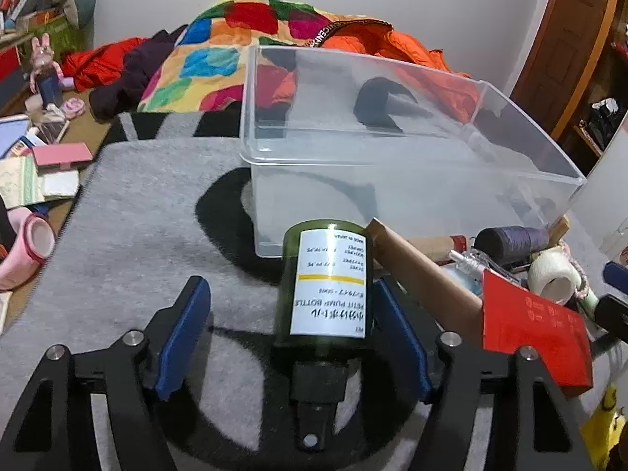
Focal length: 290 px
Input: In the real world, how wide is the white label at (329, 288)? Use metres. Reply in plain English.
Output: Probably around 0.027 m.
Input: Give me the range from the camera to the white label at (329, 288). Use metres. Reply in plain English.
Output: 0.102 m, roughly.
